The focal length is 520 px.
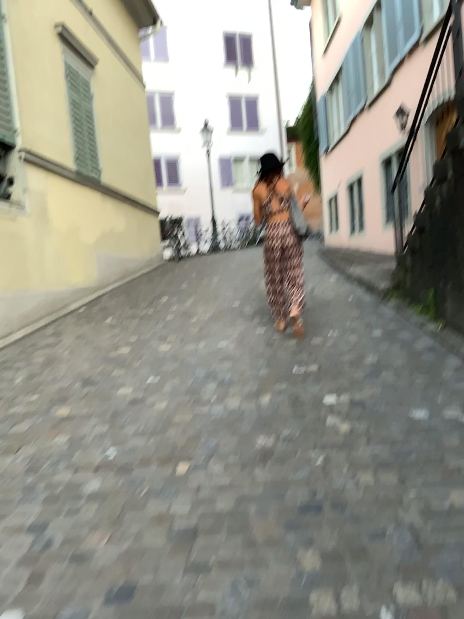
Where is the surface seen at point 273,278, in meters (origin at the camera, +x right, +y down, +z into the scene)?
(0.39, -0.23, 4.82)

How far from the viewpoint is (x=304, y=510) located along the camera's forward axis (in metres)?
2.15

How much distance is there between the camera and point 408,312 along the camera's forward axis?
15.8 ft

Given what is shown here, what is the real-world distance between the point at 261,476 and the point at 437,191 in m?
3.14

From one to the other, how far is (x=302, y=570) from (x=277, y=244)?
10.9ft

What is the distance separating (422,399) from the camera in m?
3.12

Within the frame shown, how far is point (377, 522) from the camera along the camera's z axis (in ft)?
6.73

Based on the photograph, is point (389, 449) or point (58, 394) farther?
point (58, 394)

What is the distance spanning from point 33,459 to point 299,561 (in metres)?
1.51

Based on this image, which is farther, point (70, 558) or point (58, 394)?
point (58, 394)

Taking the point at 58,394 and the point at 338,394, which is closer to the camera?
the point at 338,394

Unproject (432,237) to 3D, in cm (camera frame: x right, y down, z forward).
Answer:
(179, -58, 458)

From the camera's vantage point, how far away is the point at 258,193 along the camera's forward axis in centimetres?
475

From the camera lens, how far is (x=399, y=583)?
1738 mm

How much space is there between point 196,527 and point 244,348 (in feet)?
8.16

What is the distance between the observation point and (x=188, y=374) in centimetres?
391

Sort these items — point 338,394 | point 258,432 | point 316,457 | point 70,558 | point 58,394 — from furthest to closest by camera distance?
point 58,394
point 338,394
point 258,432
point 316,457
point 70,558

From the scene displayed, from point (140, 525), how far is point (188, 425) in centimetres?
93

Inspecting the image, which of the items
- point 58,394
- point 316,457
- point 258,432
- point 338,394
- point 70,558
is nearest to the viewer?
point 70,558

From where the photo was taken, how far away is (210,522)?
209 centimetres

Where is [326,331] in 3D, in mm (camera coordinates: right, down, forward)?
(840, 251, 4559)

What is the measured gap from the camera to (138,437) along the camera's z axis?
2.87m

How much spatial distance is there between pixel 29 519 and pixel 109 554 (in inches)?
18.3
